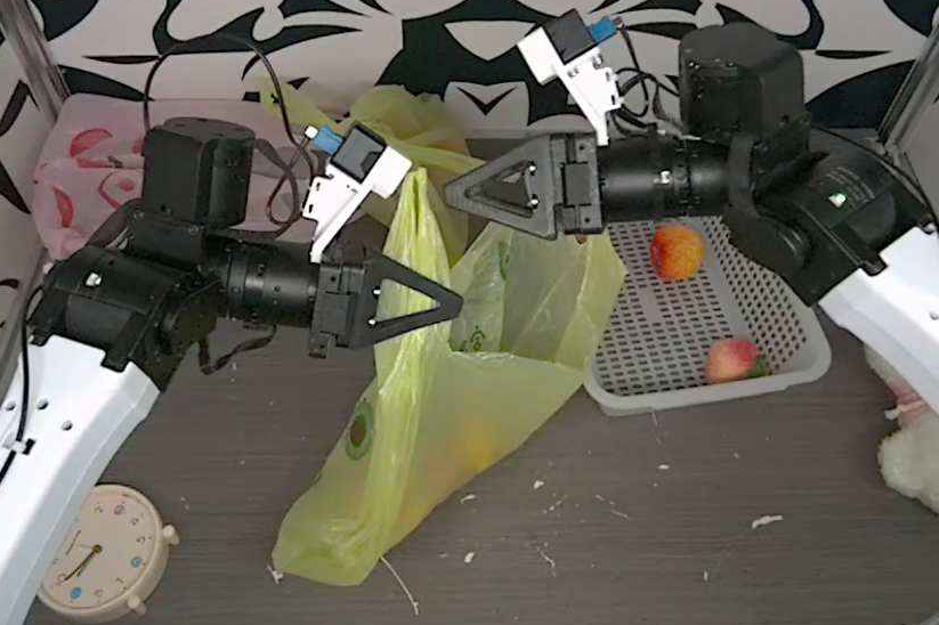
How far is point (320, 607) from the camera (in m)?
0.828
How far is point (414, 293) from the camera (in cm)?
59.2
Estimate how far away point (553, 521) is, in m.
0.884
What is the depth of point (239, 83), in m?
1.208
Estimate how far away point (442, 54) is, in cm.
116.6
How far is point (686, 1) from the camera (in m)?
1.111
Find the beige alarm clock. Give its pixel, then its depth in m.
(112, 559), 0.832 m
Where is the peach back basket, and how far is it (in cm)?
(729, 362), 92.9 cm
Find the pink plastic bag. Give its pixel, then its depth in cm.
(80, 183), 110.5 cm
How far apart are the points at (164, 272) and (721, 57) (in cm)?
34.1
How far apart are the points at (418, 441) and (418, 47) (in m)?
0.665
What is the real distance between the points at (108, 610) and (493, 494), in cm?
37.8
